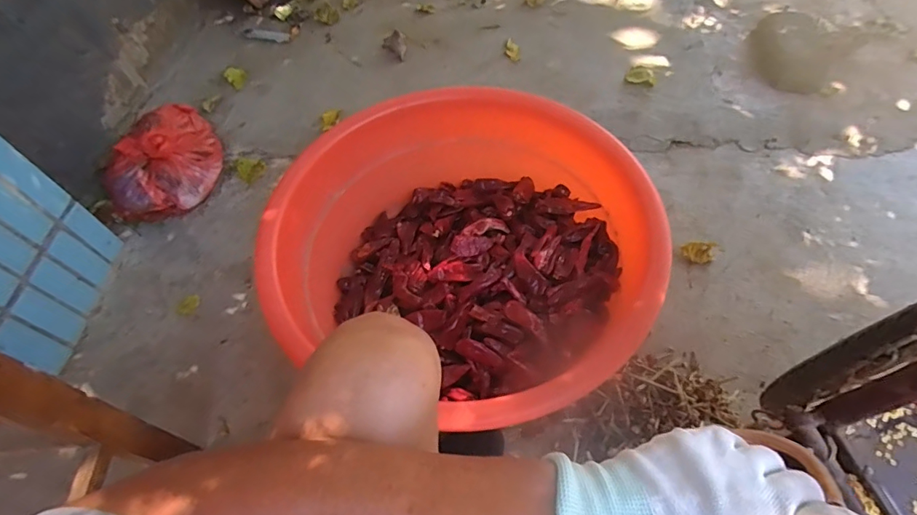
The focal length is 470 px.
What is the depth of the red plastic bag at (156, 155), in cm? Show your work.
Edges: (105, 168), (222, 168)
True span ≈ 24.3 cm
Apparent span = 222 - 105 = 117 px
Depth = focal length × true span / apparent span = 470 × 24.3 / 117 = 97.6 cm
